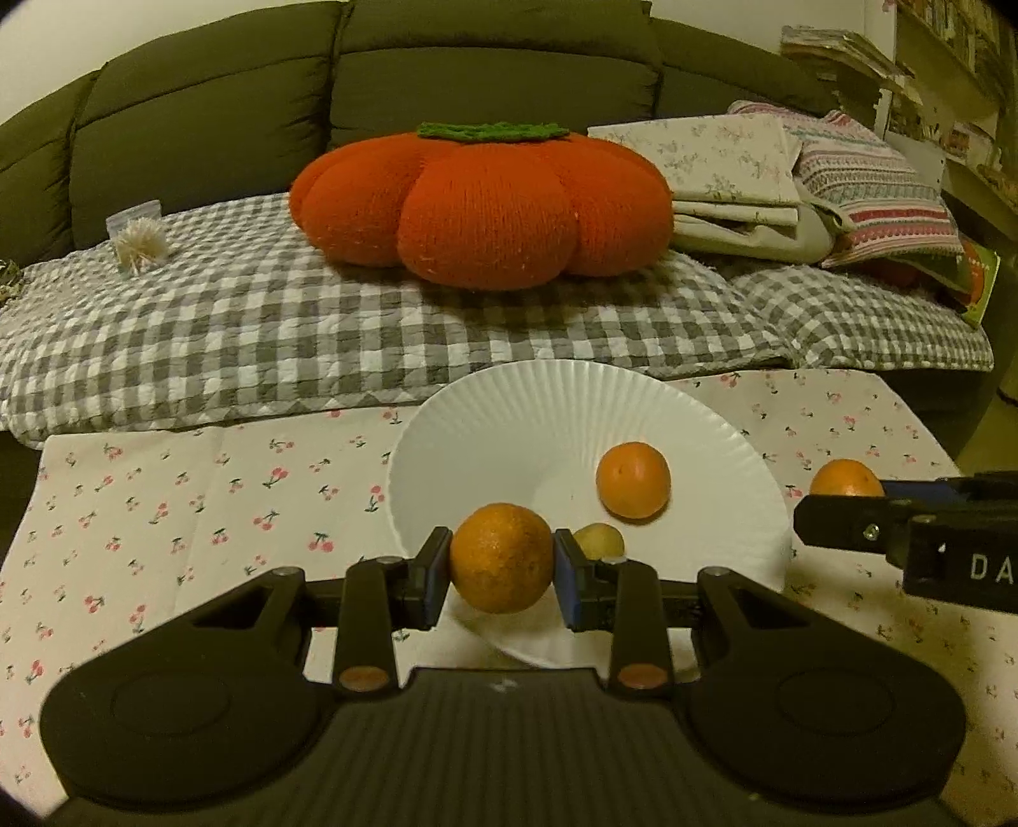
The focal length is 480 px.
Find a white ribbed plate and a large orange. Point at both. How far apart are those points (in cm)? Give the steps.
White ribbed plate: pixel (517, 432), depth ≈ 28.8 cm
Large orange: pixel (500, 552), depth ≈ 13.4 cm
Gap across the image ≈ 3.4 cm
Depth gap = 28.8 - 13.4 = 15.4 cm
Total distance = √(gap across the image² + depth gap²) = √(3.4² + 15.4²) = 15.8 cm
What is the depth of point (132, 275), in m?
0.394
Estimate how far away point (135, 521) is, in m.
0.240
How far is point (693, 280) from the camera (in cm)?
43.5
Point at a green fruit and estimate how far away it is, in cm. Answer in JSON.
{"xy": [602, 541], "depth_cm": 22.4}
